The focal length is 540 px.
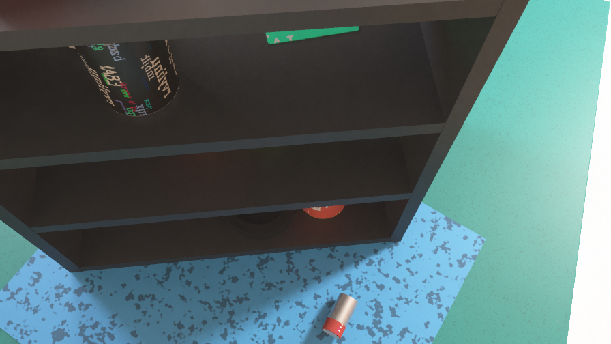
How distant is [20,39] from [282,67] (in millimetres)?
221

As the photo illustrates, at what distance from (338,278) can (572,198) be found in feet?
1.172

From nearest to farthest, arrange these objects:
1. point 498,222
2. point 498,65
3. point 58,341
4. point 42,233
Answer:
point 42,233 → point 58,341 → point 498,222 → point 498,65

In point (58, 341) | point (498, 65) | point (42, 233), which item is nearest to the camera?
point (42, 233)

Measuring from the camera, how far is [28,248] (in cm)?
72.6

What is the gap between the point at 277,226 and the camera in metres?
0.701

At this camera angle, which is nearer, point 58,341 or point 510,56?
point 58,341

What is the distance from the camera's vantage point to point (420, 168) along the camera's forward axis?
55.0cm

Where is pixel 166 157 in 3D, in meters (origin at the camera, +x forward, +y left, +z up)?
(0.605, 0.155, 0.016)

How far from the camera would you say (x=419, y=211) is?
29.82 inches

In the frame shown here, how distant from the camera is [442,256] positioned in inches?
28.71

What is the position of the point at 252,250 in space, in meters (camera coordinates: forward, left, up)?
(0.711, 0.069, -0.103)

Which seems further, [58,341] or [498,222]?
[498,222]

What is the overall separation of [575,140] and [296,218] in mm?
441

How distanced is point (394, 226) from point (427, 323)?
0.130m

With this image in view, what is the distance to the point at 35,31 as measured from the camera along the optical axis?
12.36 inches

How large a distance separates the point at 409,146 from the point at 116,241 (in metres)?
0.400

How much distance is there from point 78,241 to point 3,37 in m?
0.438

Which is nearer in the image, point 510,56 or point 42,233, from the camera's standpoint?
point 42,233

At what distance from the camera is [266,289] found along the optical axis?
0.706m

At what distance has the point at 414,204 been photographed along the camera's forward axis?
0.622m

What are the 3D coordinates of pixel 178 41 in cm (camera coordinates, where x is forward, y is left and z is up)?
(49.4, 11.6, 11.8)

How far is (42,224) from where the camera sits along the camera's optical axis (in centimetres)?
56.8
